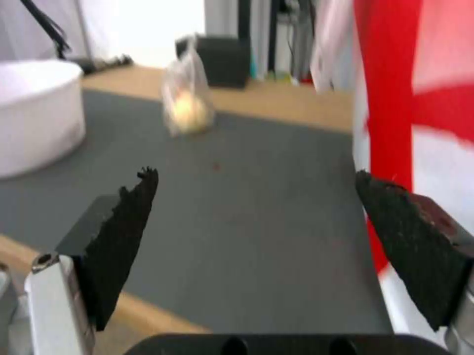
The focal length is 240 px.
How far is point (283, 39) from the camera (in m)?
1.836
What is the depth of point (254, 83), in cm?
76.1
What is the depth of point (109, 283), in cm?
8.4
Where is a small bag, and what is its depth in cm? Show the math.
Location: (188, 109)
Endpoints: (162, 91), (207, 81)
Size in the image = sqrt((207 - 162)**2 + (91 - 81)**2) = 46 px
Physical size ~ 9.1 cm
Depth = focal length * physical size / size in the image = 240 * 9.1 / 46 = 47.5 cm
